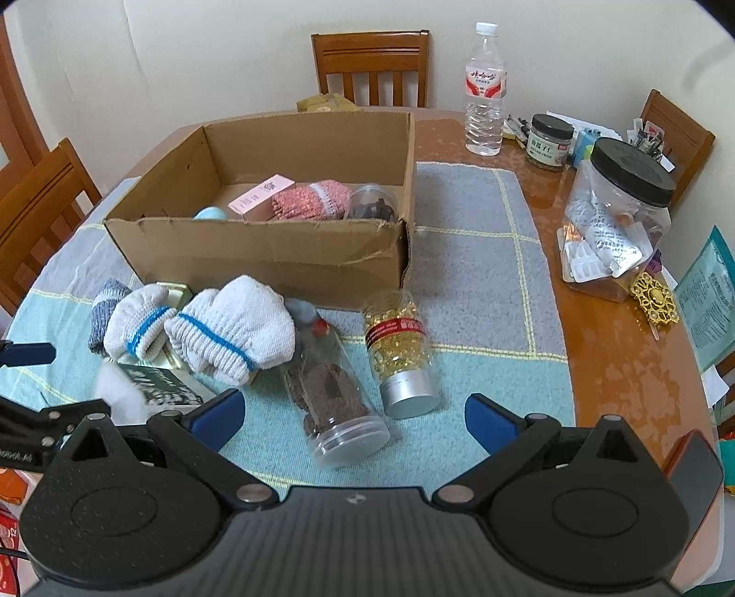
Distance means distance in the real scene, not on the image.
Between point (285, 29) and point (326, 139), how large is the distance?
35.59 inches

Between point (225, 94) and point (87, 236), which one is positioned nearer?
point (87, 236)

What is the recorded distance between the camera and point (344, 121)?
0.351 m

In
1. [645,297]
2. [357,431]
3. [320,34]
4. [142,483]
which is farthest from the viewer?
[320,34]

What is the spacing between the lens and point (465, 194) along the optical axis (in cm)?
39.5

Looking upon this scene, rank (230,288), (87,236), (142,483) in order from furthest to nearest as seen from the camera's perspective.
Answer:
(87,236), (230,288), (142,483)

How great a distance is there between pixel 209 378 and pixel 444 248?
10.11 inches

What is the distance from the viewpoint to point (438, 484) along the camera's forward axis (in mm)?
205

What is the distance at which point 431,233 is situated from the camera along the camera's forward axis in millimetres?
353

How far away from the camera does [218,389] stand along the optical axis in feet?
0.853

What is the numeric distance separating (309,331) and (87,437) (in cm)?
18.0

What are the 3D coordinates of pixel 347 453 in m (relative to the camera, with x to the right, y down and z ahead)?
(-0.005, 0.085, 0.199)

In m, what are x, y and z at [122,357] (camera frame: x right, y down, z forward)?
(-0.200, 0.037, 0.243)

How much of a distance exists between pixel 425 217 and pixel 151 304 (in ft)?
0.977

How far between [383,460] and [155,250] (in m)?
0.260

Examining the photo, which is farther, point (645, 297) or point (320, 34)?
point (320, 34)

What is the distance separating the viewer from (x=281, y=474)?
8.53 inches

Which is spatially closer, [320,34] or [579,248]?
[579,248]

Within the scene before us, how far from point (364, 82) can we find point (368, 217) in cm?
94.6

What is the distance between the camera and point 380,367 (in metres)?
0.231

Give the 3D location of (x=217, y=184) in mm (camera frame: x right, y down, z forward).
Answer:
(-198, -188, 438)

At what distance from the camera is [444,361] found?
0.861ft

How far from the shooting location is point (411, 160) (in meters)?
0.255
